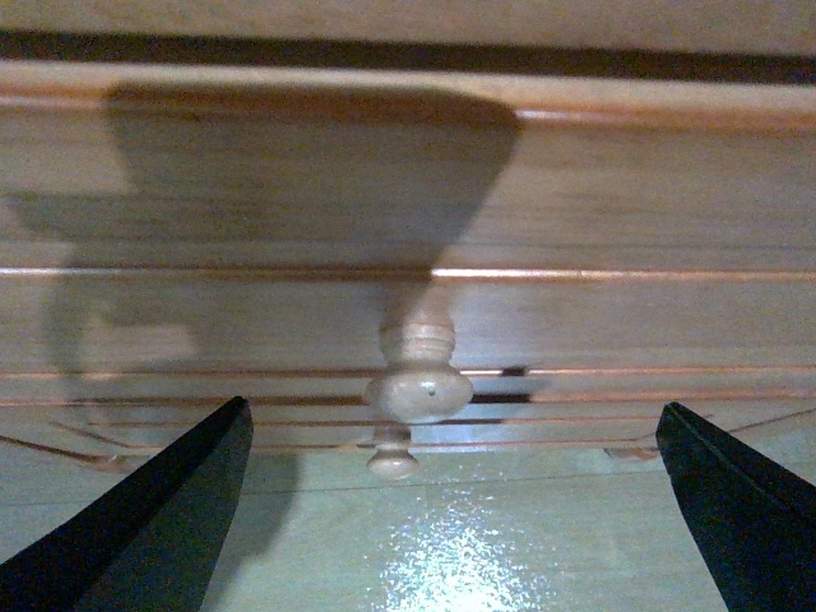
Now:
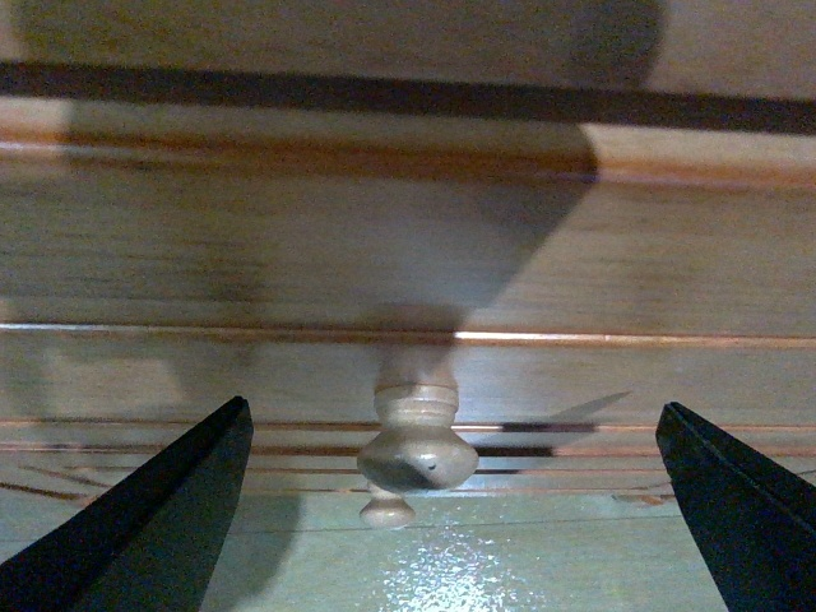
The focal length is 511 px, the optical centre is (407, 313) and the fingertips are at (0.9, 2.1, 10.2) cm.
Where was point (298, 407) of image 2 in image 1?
[305, 352]
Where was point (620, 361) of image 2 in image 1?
[597, 297]
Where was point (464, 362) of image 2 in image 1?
[457, 300]
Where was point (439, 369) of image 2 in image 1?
[435, 306]
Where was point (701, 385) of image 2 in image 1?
[674, 321]
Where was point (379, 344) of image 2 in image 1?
[379, 287]
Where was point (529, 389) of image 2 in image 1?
[518, 328]
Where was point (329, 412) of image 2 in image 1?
[335, 357]
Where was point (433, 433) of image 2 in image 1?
[432, 365]
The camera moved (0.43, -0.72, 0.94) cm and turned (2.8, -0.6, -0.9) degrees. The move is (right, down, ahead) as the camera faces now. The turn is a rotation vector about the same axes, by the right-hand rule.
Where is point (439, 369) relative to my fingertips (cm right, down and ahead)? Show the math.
Match in image 1: (435, 306)
Lens distortion: small
Corrected for the turn = (435, 306) rotated by (-2.8, 0.6, 0.9) degrees = (440, 331)
Disparity in y = 331 − 369 = -38 px
Pixels from centre = 331 − 313 = 18 px
Depth = (focal length × move down − pixels from centre × move ahead) / disparity = (511 × (-0.72) − 18 × 0.94) / (-38) = (-367.92 − 16.92) / (-38) = -384.84 / (-38) = 10.1 cm
Right of the camera = (x − centre x) × depth / focal length = (439 − 407) × 10.1 / 511 = 0.6 cm
Down from the camera = (y − centre y) × depth / focal length = (369 − 313) × 10.1 / 511 = 1.1 cm
From the fingertips = (right, down, depth) − fingertips = (0.6, 1.1, 10.1) − (0.9, 2.1, 10.2) = (-0.3, -1.0, -0.1) cm
If I closed now, would that point be between the fingertips? yes
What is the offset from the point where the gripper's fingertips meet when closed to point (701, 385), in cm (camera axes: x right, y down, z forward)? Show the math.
Match in image 1: (674, 321)
Lens distortion: small
Corrected for the turn = (674, 321) rotated by (-2.8, 0.6, 0.9) degrees = (681, 350)
Disparity in y = 350 − 385 = -35 px
Pixels from centre = 350 − 313 = 37 px
Depth = (focal length × move down − pixels from centre × move ahead) / disparity = (511 × (-0.72) − 37 × 0.94) / (-35) = (-367.92 − 34.78) / (-35) = -402.7 / (-35) = 11.5 cm
Right of the camera = (x − centre x) × depth / focal length = (701 − 407) × 11.5 / 511 = 6.6 cm
Down from the camera = (y − centre y) × depth / focal length = (385 − 313) × 11.5 / 511 = 1.6 cm
From the fingertips = (right, down, depth) − fingertips = (6.6, 1.6, 11.5) − (0.9, 2.1, 10.2) = (5.7, -0.5, 1.3) cm
If I closed now, would that point be between the fingertips? no
